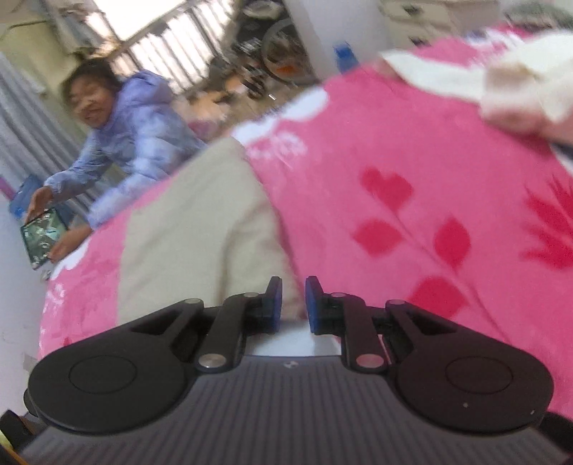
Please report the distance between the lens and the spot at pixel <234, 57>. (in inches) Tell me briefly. 60.1 inches, roughly.
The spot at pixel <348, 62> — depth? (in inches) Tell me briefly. Roughly 46.1 inches from the viewpoint.
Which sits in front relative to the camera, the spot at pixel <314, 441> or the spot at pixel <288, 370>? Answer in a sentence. It looks like the spot at pixel <314, 441> is nearer.
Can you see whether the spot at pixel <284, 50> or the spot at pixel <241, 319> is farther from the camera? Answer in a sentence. The spot at pixel <284, 50> is deeper.
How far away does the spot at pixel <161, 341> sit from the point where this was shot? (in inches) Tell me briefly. Roughly 2.4 inches.
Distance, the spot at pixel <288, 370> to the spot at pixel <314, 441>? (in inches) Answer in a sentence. They're about 0.8 inches apart.
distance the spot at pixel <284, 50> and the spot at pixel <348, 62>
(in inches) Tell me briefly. Best guess: 22.6 inches.
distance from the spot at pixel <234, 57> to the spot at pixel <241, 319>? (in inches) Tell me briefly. Around 75.6 inches.
